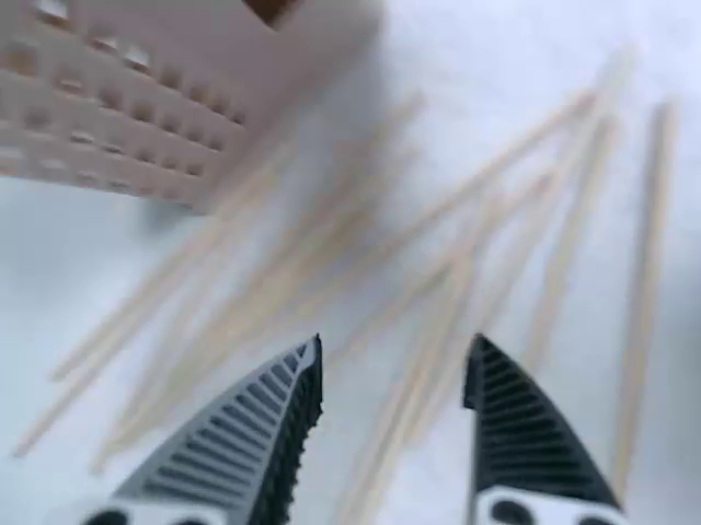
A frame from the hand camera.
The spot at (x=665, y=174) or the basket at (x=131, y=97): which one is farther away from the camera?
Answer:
the spot at (x=665, y=174)
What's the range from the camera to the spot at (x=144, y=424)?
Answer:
27.0cm
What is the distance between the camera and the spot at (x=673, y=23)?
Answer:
19.8cm
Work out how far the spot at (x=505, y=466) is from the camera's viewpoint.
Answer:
8.5cm
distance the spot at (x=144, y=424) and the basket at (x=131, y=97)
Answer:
18.1cm
